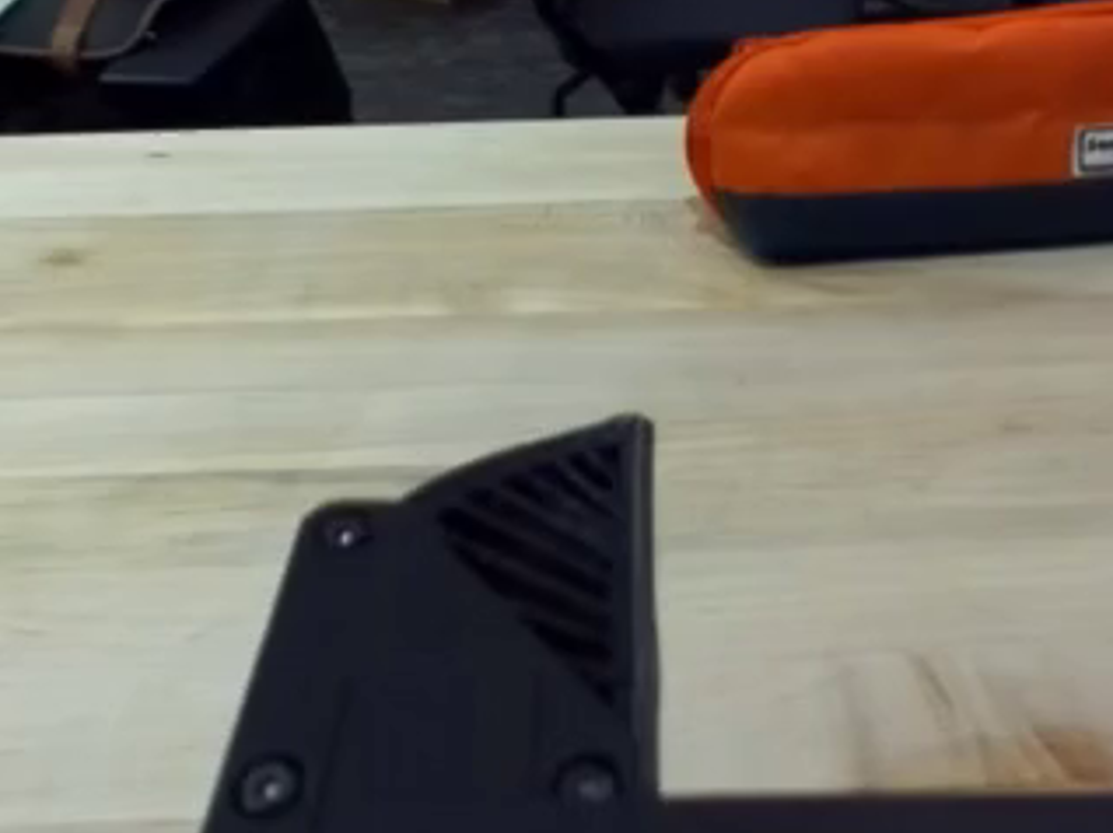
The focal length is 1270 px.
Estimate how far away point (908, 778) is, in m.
0.348
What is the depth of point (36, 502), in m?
0.441
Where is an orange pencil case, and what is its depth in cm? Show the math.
Pixel: (992, 131)
Opposite edges: (950, 24), (971, 250)
Size in the image = √((971 − 950)² + (250 − 24)²) = 227 px
Physical size ≈ 9.7 cm
Depth = focal length × physical size ÷ size in the image = 1270 × 9.7 ÷ 227 = 54.3 cm
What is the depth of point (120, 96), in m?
1.081
